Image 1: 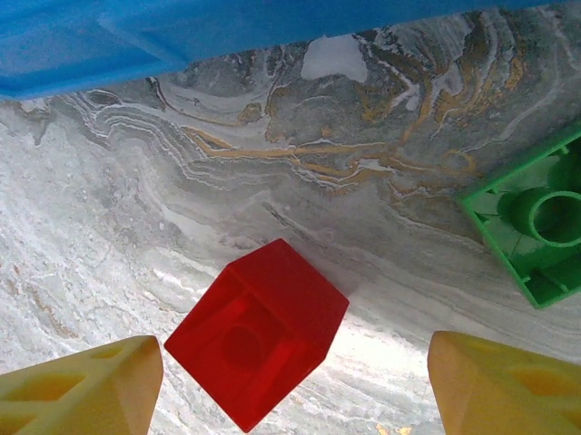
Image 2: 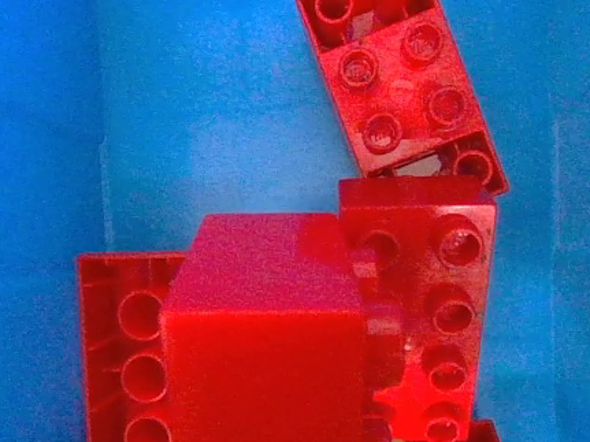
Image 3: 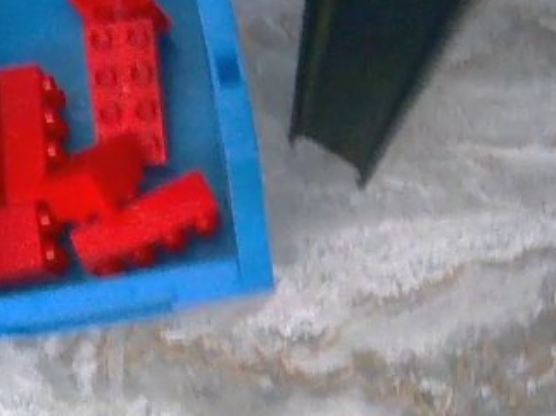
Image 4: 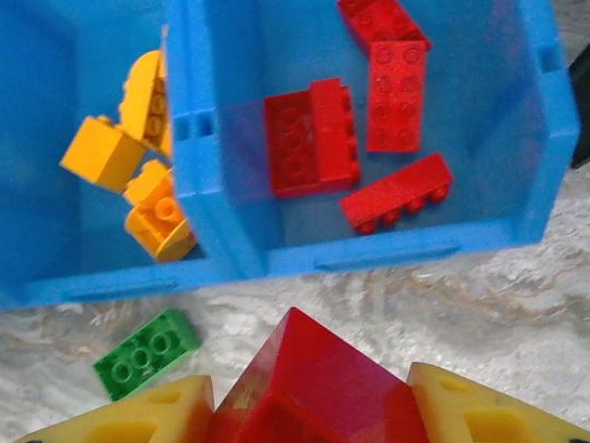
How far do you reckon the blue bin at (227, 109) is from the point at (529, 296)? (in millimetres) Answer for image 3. 181
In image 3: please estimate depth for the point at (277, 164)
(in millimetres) 331
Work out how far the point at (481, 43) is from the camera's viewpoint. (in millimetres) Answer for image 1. 100
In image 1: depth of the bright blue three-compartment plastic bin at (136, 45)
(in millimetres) 85
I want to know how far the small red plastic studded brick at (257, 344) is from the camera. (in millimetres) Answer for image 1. 88
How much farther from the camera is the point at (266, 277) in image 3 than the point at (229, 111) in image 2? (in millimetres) 104
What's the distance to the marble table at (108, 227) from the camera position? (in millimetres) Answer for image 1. 149
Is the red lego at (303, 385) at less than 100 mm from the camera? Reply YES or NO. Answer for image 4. YES.
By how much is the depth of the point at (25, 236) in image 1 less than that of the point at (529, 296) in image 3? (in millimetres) 155
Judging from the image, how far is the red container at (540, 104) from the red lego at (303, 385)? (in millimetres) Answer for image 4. 149
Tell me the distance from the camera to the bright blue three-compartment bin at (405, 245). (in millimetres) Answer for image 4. 217
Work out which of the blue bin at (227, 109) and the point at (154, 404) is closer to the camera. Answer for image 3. blue bin at (227, 109)
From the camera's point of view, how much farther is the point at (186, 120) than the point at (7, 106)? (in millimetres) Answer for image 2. 43
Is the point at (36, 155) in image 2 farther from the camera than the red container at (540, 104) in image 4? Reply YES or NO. NO.
